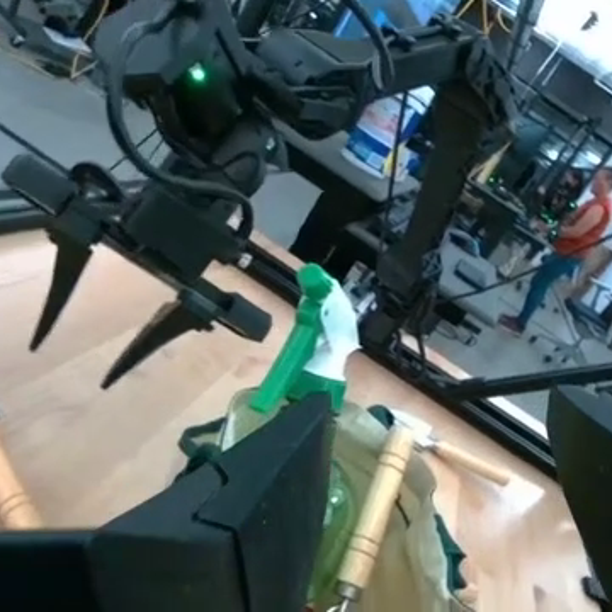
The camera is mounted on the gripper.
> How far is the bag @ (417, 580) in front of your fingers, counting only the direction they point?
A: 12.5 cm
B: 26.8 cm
A
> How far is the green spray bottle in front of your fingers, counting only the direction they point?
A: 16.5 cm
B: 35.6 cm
A
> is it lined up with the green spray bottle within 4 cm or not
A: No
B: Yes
A
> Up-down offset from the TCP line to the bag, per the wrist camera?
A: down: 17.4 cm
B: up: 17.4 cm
A
